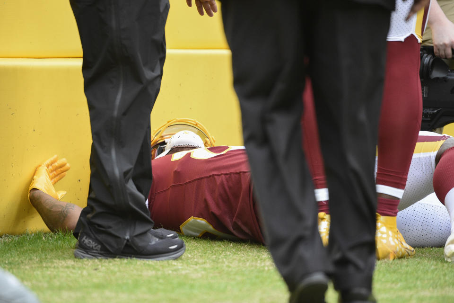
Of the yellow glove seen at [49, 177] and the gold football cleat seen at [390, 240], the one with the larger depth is the yellow glove.
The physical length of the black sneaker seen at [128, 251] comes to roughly 0.3 m.
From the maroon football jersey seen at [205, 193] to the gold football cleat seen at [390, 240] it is 0.6 m.
